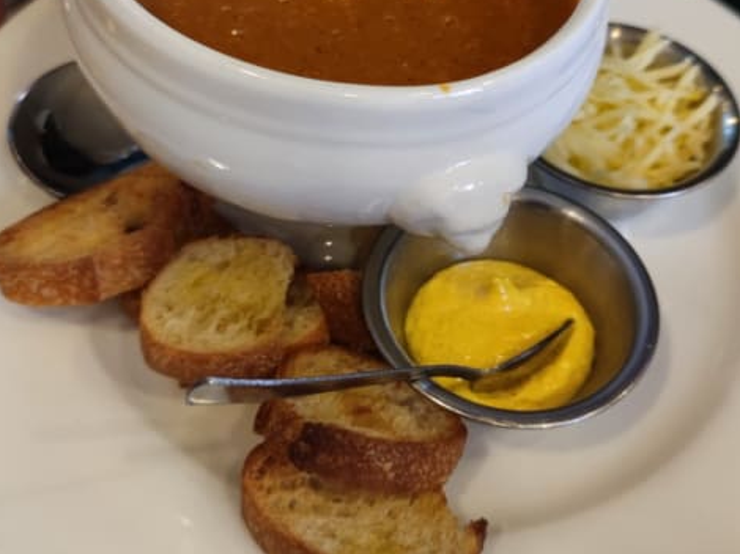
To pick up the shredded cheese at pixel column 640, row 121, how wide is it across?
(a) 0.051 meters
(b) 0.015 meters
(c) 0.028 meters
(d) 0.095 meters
a
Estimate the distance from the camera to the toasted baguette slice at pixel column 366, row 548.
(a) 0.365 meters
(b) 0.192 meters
a
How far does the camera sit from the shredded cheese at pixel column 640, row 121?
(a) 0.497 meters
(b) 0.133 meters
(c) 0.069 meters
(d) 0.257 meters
a
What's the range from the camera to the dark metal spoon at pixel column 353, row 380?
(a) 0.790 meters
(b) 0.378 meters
b
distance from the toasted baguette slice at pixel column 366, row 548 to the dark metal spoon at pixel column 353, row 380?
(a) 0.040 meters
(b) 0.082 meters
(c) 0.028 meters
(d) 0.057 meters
a
